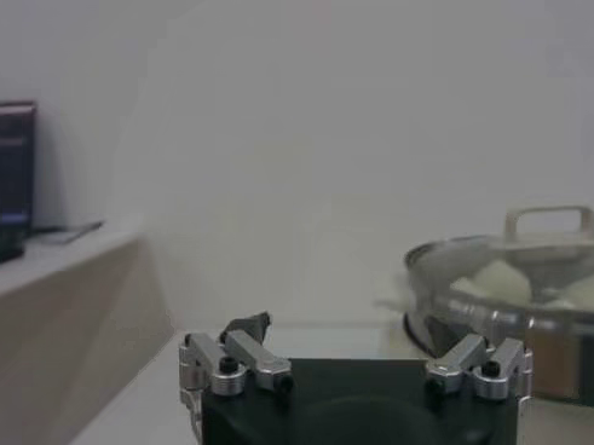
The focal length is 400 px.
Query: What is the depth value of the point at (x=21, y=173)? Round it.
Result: 31 in
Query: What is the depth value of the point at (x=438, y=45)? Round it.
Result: 27 in
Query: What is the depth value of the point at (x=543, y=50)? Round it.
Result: 26 in
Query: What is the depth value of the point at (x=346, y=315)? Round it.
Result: 31 in
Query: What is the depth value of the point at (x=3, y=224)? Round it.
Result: 31 in
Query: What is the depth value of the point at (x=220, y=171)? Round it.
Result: 31 in
